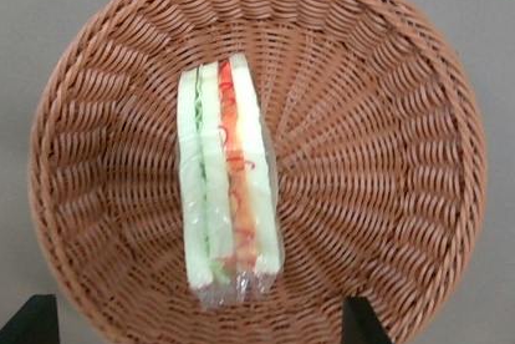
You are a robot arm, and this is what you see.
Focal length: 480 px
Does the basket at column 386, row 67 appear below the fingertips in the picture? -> No.
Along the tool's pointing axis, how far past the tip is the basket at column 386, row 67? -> It's 17.9 cm.
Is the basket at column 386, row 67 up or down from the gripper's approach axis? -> It's up.
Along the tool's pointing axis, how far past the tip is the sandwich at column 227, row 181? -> It's 10.2 cm.
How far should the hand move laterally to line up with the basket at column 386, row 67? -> 11.3 cm right, more or less.
